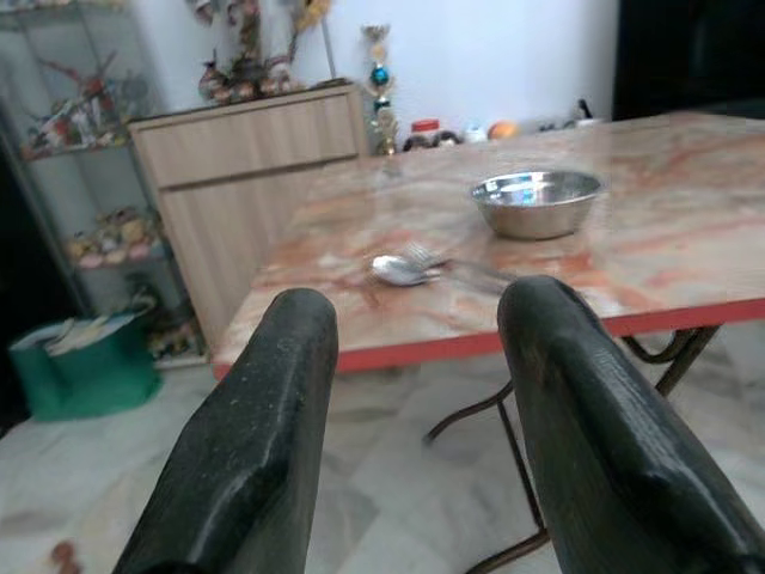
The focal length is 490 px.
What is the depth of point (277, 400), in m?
0.064
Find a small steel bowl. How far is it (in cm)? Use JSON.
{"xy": [551, 214], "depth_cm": 48.5}
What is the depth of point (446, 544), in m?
1.001
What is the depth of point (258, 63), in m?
1.303
